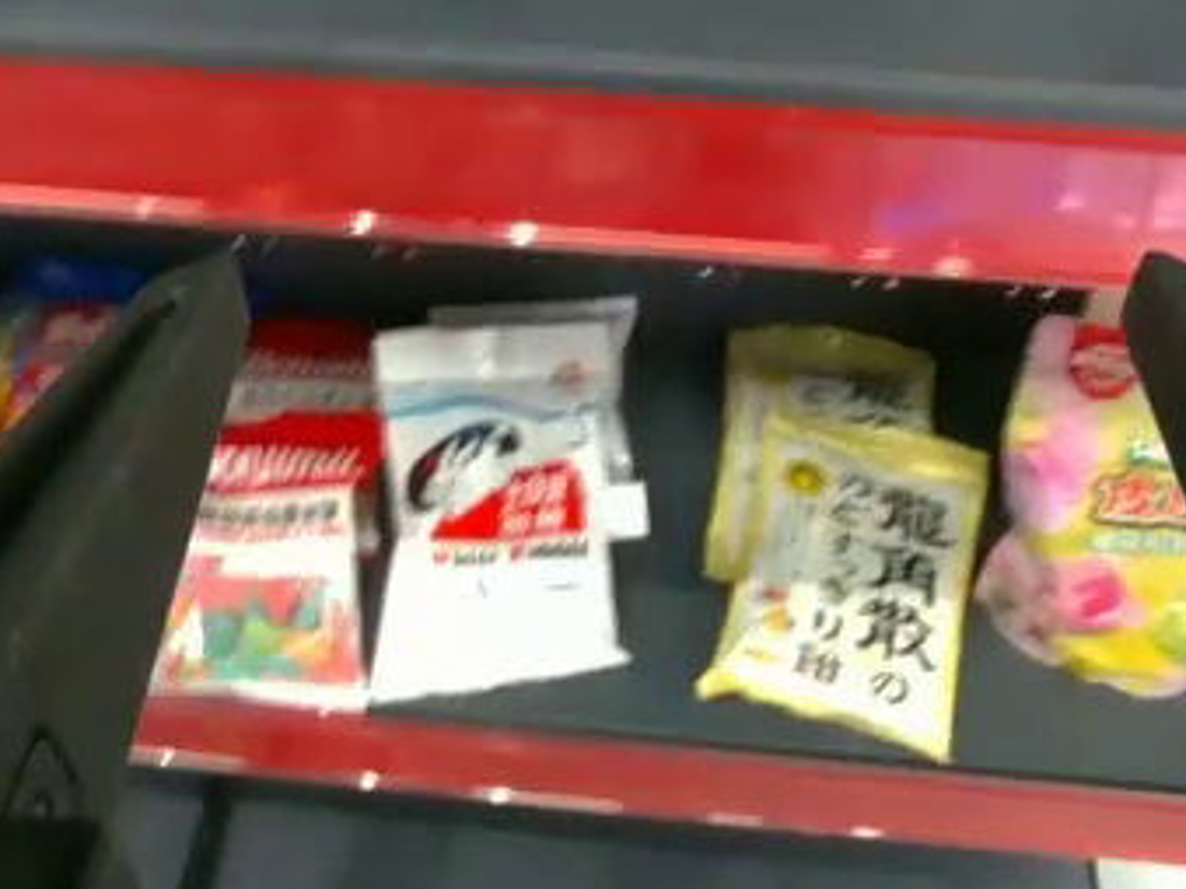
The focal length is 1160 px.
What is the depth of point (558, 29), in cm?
31.6
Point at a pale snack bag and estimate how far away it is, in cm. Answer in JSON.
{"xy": [848, 610], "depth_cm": 63.6}
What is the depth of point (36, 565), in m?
0.085
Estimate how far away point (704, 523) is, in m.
0.700
